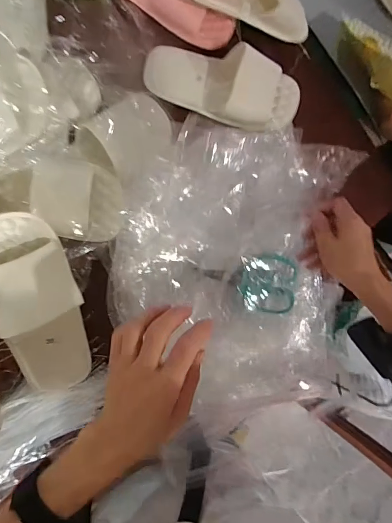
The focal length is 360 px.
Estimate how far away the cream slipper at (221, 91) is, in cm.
52.7
